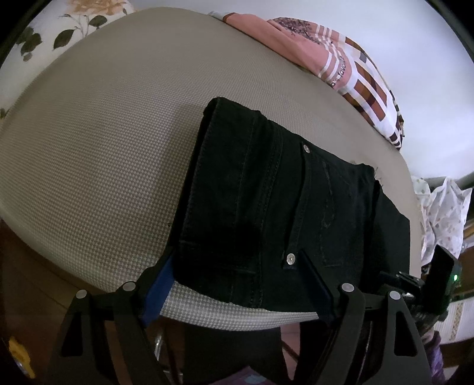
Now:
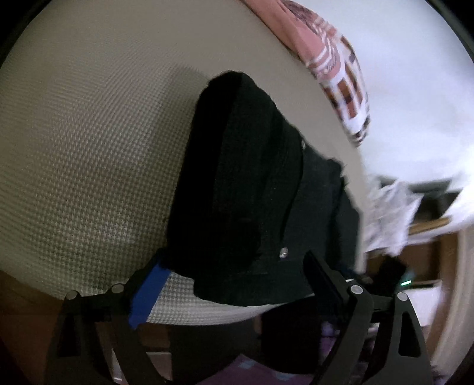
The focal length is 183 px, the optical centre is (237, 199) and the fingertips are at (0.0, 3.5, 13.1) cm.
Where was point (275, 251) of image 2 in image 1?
[279, 257]
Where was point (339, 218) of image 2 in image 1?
[376, 227]
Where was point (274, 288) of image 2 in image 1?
[282, 294]
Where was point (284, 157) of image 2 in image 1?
[277, 164]
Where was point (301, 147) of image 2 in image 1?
[302, 154]
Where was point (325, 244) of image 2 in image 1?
[363, 254]
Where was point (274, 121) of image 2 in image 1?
[265, 133]
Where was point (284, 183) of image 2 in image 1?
[282, 190]
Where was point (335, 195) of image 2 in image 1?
[369, 202]
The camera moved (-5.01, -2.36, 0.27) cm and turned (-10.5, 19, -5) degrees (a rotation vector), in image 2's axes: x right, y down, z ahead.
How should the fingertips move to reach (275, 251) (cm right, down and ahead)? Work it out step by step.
Same point in image 1: (279, 257)
Lens distortion: small
Without the rotation = (279, 257) rotated by (10.5, -19, 5) degrees = (214, 222)
Shift in x = 214 − 275 = -61 px
Pixels from centre = 214 − 237 = -23 px
Depth = (focal length × move right − pixels from centre × move ahead) ÷ shift = (183 × (-5.01) − (-23) × 0.27) ÷ (-61) = (-916.83 − (-6.21)) ÷ (-61) = -910.62 ÷ (-61) = 14.9 cm
Right of the camera ≈ 3.3 cm
Down from the camera ≈ 4.4 cm
Offset = (right, down, depth) − fingertips = (3.3, 4.4, 14.9) − (0.0, 3.5, 13.1) = (3.3, 0.9, 1.8) cm
Between the fingers? maybe
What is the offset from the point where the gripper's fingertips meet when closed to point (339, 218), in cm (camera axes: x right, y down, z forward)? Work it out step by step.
Same point in image 1: (376, 227)
Lens distortion: too large to triangulate
Estimated depth ≈ 30.3 cm
Right of the camera ≈ 19.1 cm
Down from the camera ≈ 3.6 cm
Offset = (right, down, depth) − fingertips = (19.1, 3.6, 30.3) − (0.0, 3.5, 13.1) = (19.1, 0.1, 17.2) cm
Between the fingers? no
